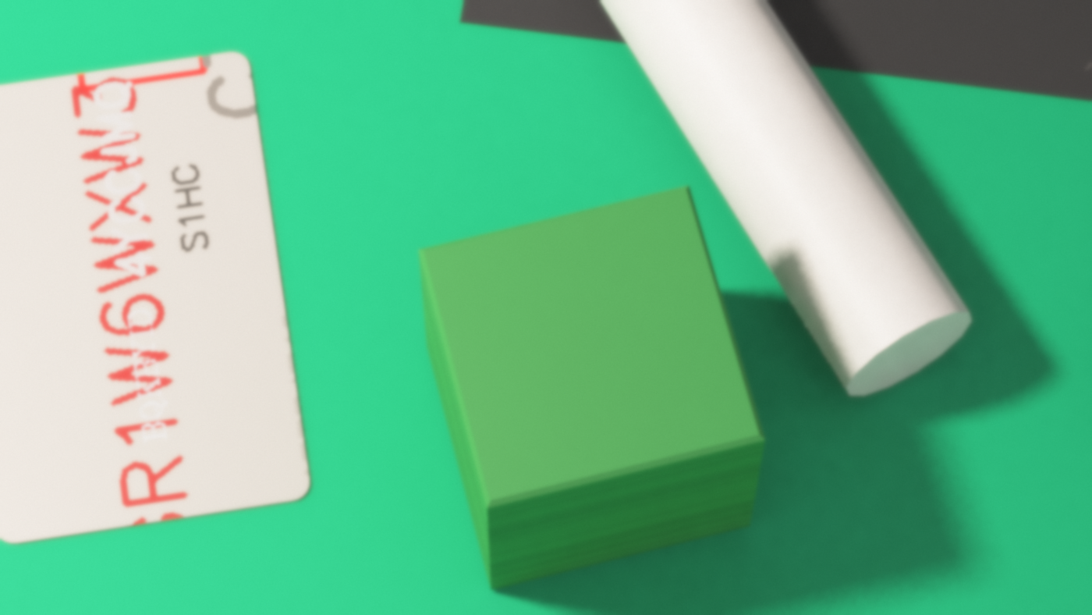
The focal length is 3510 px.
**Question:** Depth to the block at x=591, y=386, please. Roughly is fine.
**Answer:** 562 mm.

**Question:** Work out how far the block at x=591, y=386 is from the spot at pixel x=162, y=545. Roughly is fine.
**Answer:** 87 mm.

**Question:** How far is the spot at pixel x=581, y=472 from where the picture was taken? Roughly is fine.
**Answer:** 556 mm.

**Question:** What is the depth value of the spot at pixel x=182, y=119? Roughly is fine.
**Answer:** 629 mm.

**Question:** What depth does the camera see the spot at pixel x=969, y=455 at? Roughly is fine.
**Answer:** 606 mm.

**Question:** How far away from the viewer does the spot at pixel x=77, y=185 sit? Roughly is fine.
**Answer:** 624 mm.

